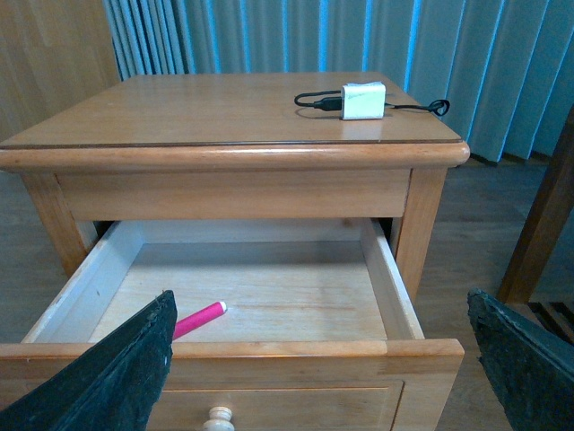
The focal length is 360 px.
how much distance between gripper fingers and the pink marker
Around 33.3 centimeters.
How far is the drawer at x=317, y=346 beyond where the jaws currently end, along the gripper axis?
Around 10.1 centimeters.
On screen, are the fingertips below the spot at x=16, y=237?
Yes.
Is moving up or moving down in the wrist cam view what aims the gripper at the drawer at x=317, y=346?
Down.
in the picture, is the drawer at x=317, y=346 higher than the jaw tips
No.
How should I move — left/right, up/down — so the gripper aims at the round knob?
Left 6.1 centimeters; down 20.3 centimeters.
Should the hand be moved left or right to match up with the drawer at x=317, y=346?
Right.
